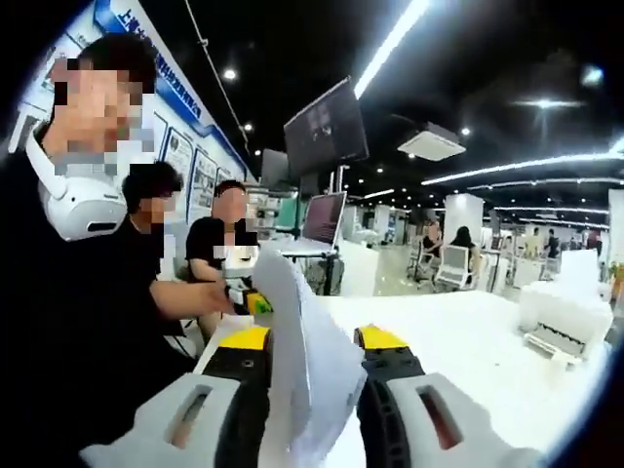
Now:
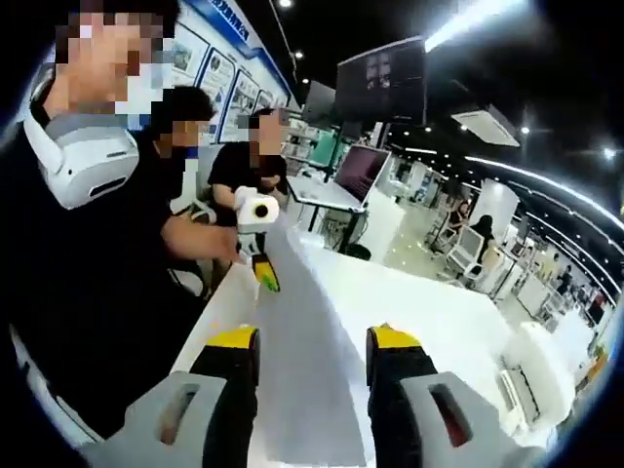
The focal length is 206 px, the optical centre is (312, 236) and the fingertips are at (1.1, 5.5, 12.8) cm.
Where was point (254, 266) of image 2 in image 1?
[246, 298]
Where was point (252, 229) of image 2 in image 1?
[237, 274]
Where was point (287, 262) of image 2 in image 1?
[275, 284]
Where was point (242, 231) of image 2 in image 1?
[228, 276]
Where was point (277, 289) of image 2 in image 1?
[270, 310]
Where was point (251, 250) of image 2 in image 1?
[240, 287]
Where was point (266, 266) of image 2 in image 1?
[257, 295]
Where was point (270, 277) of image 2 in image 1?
[262, 301]
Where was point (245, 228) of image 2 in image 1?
[231, 273]
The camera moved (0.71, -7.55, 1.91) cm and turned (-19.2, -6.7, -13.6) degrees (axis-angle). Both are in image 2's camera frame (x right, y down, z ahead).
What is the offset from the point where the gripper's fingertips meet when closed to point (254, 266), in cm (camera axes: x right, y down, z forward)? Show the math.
In image 1: (246, 298)
Lens distortion: small
Corrected for the turn = (246, 298) rotated by (19.2, 6.7, 13.6) degrees = (269, 214)
Parallax in y = 214 − 266 = -52 px
Pixels from centre = 214 − 236 = -22 px
Depth = (focal length × move down − pixels from centre × move ahead) / parallax = (206 × (-7.55) − (-22) × 1.91) / (-52) = (-1555.3 − (-42.02)) / (-52) = -1513.28 / (-52) = 29.1 cm
Right of the camera ≈ -8.5 cm
Down from the camera ≈ 4.4 cm
From the fingertips = (right, down, depth) − fingertips = (-8.5, 4.4, 29.1) − (1.1, 5.5, 12.8) = (-9.6, -1.1, 16.3) cm
Between the fingers? no
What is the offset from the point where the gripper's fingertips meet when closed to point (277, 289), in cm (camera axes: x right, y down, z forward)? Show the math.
In image 1: (270, 310)
Lens distortion: small
Corrected for the turn = (270, 310) rotated by (19.2, 6.7, 13.6) degrees = (289, 230)
Parallax in y = 230 − 289 = -59 px
Pixels from centre = 230 − 236 = -6 px
Depth = (focal length × move down − pixels from centre × move ahead) / parallax = (206 × (-7.55) − (-6) × 1.91) / (-59) = (-1555.3 − (-11.46)) / (-59) = -1543.84 / (-59) = 26.2 cm
Right of the camera ≈ -4.7 cm
Down from the camera ≈ 6.9 cm
From the fingertips = (right, down, depth) − fingertips = (-4.7, 6.9, 26.2) − (1.1, 5.5, 12.8) = (-5.8, 1.4, 13.4) cm
Between the fingers? no
